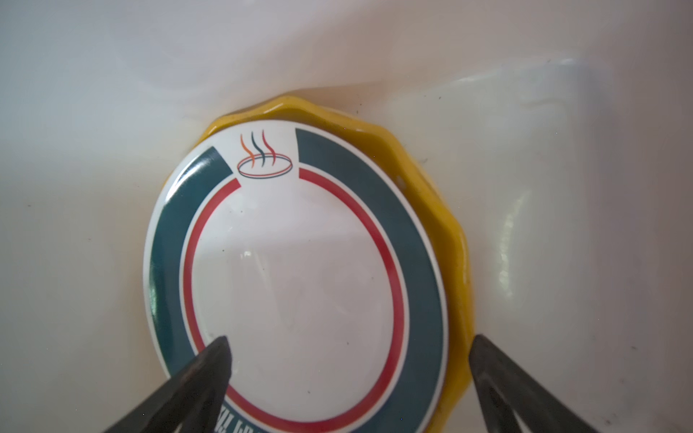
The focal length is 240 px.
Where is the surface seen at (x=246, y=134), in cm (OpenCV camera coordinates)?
(-5.2, -3.7, 12.5)

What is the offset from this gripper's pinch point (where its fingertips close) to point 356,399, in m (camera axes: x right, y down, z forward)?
(0.005, 0.042, 0.033)

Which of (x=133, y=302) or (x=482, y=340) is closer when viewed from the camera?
(x=482, y=340)

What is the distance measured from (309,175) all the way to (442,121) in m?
0.077

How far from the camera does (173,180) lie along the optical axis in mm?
142

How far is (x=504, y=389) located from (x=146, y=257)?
0.629 feet

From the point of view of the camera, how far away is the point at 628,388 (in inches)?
4.76

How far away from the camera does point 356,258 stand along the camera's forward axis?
12.4 centimetres

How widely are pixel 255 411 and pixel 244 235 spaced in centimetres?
10.0

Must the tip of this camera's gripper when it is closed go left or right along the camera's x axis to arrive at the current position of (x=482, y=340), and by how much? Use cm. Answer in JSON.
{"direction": "right", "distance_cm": 4.8}

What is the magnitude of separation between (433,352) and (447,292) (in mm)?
25

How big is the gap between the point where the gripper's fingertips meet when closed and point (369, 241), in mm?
46

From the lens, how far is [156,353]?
6.38 inches

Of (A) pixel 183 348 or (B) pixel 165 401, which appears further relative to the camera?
(A) pixel 183 348

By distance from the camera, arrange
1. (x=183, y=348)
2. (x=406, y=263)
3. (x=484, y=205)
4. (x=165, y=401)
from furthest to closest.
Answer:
(x=183, y=348) > (x=484, y=205) > (x=406, y=263) > (x=165, y=401)

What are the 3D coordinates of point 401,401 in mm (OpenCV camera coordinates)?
(25, 84, 115)

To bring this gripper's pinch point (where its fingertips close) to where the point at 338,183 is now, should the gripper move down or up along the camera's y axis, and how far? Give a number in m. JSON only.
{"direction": "up", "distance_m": 0.063}

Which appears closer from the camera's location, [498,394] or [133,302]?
[498,394]

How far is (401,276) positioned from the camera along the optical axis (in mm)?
113

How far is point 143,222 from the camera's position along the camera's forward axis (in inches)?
6.41

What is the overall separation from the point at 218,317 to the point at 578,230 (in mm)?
205

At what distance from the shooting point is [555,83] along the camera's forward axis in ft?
0.384

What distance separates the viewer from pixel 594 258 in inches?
4.73

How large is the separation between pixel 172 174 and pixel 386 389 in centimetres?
16.0

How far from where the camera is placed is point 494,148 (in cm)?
12.8

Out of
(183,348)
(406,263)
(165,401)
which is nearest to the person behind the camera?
(165,401)

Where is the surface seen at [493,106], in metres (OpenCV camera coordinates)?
(0.074, -0.050, 0.125)
